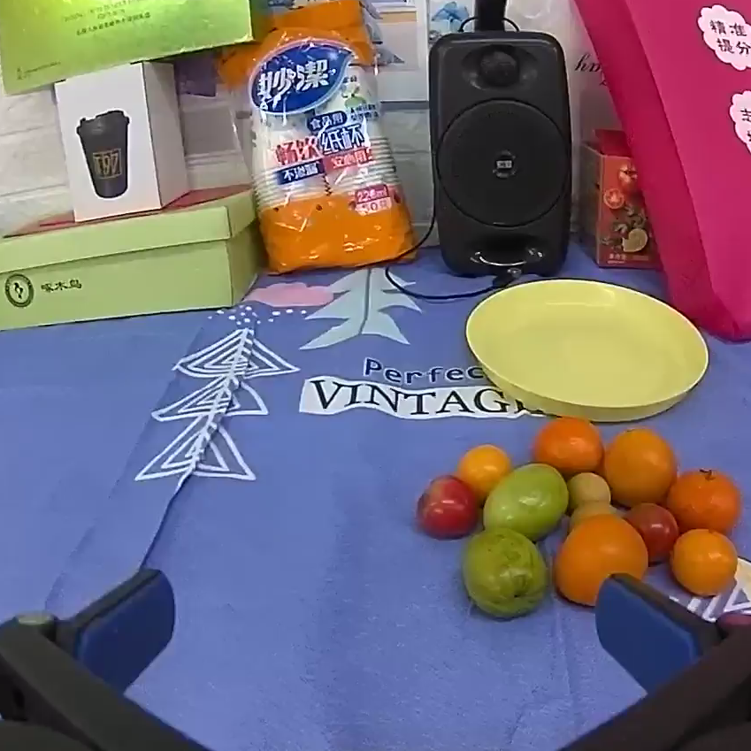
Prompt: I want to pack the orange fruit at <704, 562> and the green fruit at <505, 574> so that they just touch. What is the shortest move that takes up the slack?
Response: 6 centimetres

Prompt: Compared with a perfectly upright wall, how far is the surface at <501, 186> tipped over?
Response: 5 degrees

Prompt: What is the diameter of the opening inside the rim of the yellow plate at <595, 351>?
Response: 17 centimetres

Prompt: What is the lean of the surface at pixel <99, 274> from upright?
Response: 6 degrees

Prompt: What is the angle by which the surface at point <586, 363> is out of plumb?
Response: 89 degrees

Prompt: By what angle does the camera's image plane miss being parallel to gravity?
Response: 31 degrees

